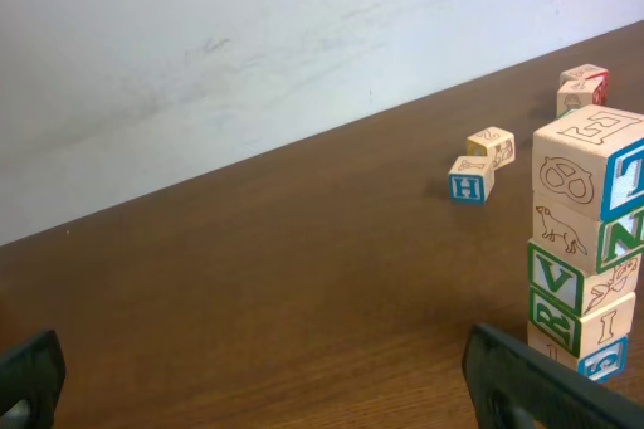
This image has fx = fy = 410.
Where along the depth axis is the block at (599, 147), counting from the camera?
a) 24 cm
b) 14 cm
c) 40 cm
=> b)
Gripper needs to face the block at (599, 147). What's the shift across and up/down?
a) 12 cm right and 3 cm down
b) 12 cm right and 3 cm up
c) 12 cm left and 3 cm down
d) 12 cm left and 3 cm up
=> b)
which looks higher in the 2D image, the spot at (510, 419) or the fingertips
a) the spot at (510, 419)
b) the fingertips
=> b)
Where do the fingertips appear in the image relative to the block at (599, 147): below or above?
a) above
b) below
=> b)
